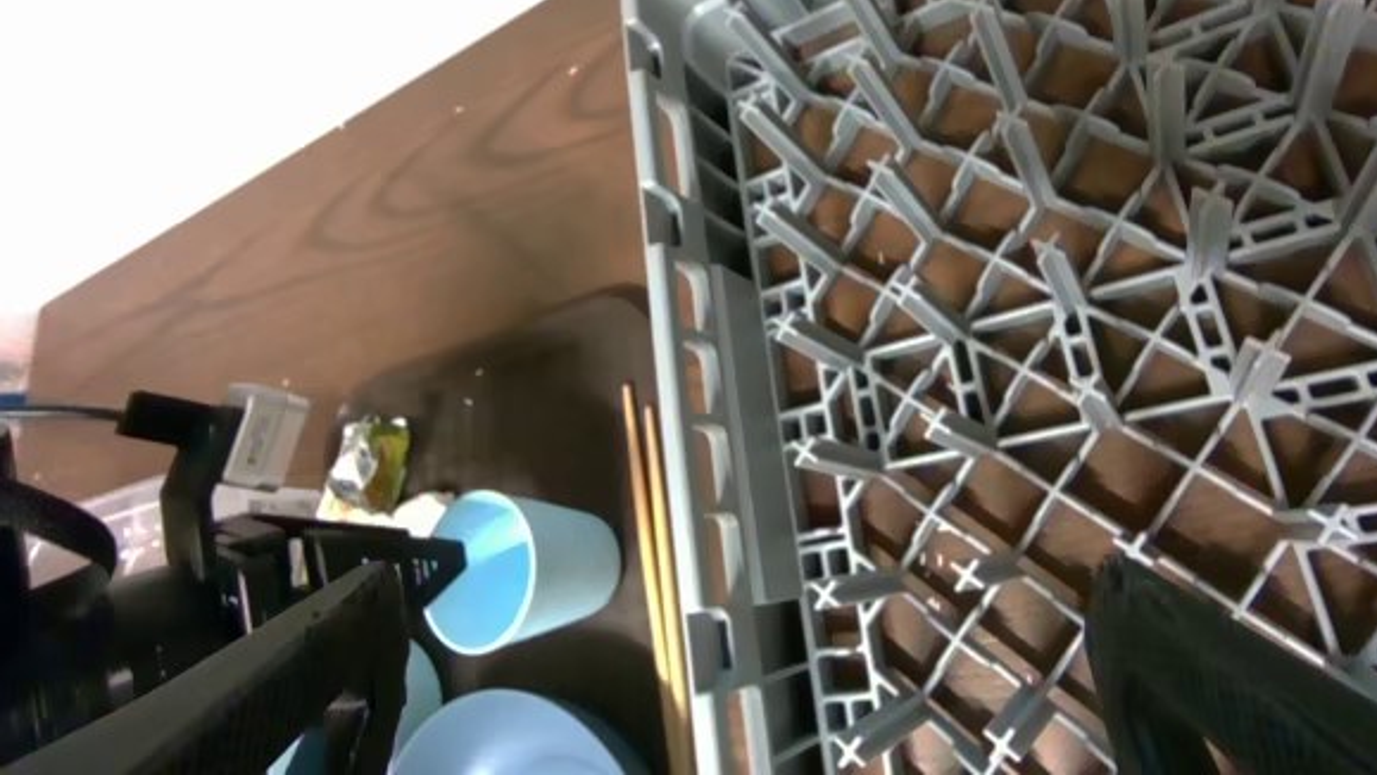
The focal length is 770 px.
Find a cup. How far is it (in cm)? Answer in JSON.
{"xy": [536, 583], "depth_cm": 36.1}
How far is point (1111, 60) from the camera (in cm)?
35.5
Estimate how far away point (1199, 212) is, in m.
0.26
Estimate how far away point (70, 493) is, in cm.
77.4
